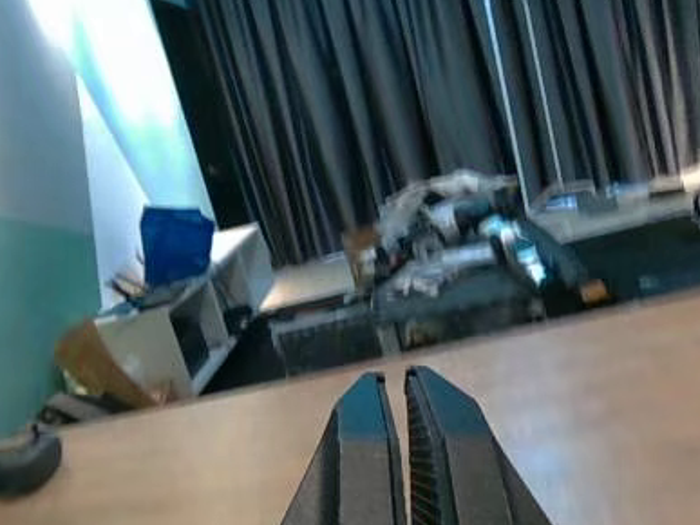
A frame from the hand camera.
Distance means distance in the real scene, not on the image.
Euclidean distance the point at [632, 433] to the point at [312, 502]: 46.1 centimetres
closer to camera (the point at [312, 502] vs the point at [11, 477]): The point at [312, 502]
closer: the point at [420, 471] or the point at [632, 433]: The point at [420, 471]
